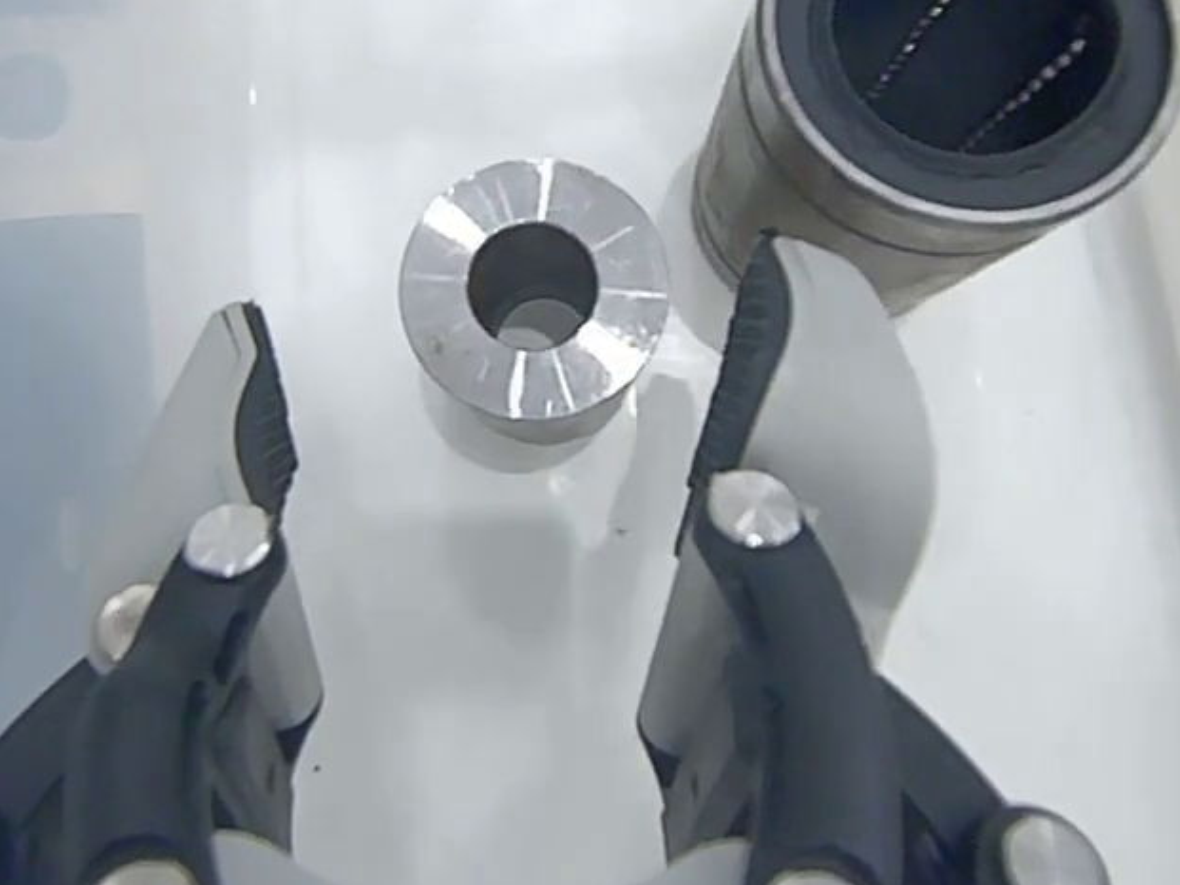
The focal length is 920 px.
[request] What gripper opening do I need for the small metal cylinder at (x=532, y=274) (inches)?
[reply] 1.5 in
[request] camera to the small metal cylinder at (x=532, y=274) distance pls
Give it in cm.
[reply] 14.4 cm
